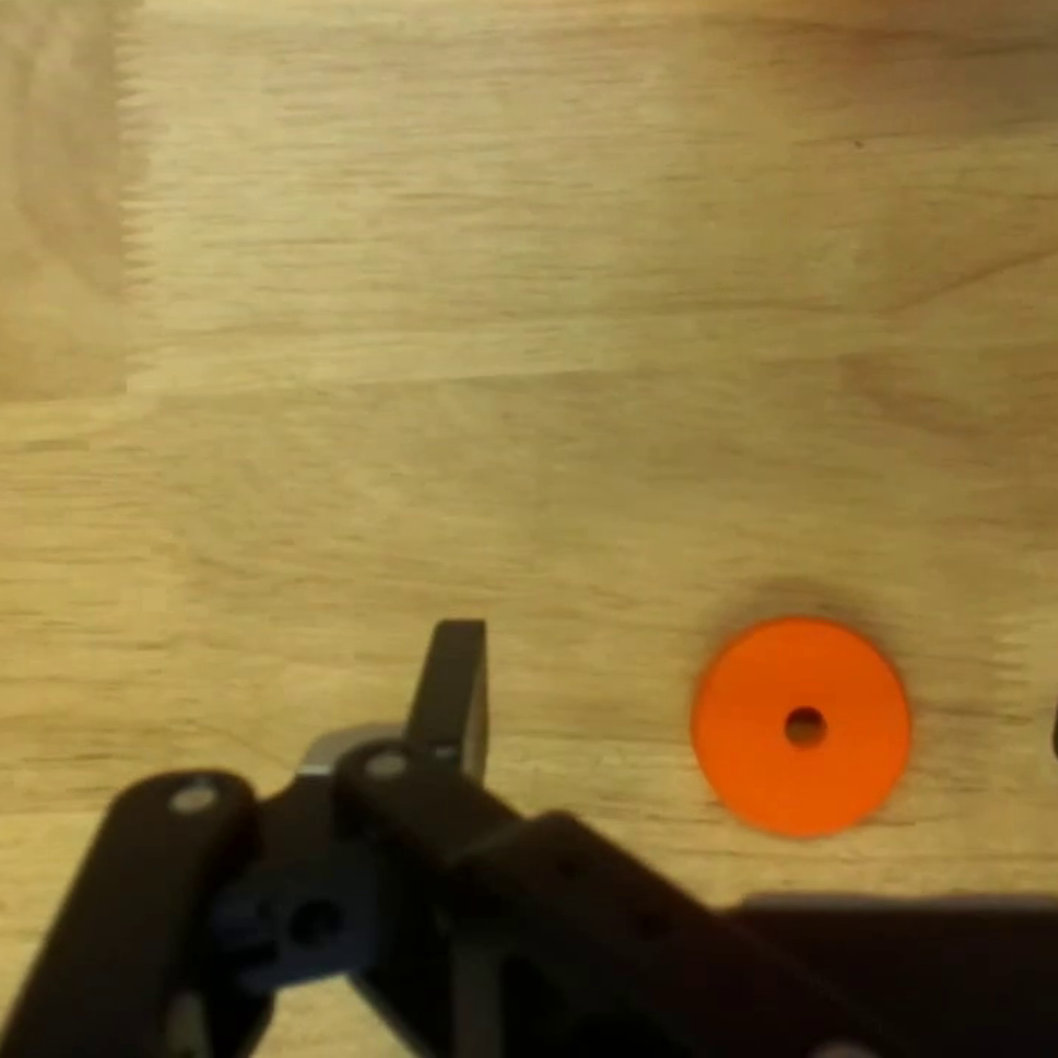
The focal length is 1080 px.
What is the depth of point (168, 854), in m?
0.10
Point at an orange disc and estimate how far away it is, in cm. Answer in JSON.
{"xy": [797, 717], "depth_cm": 18.3}
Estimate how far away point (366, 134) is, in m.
0.20
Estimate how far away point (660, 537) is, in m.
0.19
